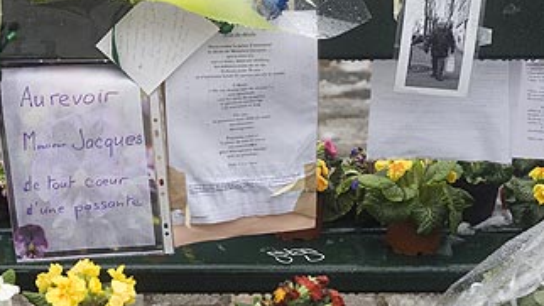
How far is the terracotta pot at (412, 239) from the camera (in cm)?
347.1
